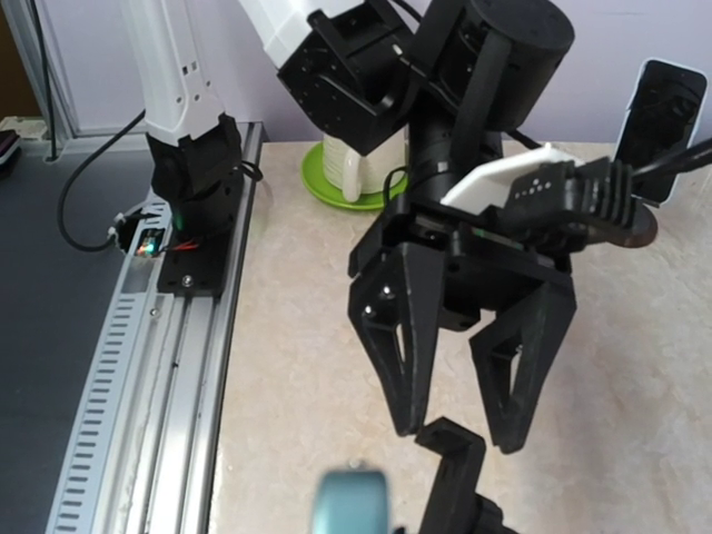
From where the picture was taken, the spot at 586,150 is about 0.743 metres away.
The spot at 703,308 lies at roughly 0.555 metres from the camera.
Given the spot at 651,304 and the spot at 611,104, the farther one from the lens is the spot at 611,104.
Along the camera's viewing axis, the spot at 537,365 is 0.250 metres out.
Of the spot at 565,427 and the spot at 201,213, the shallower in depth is the spot at 565,427.
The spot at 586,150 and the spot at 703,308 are 0.285 metres apart.
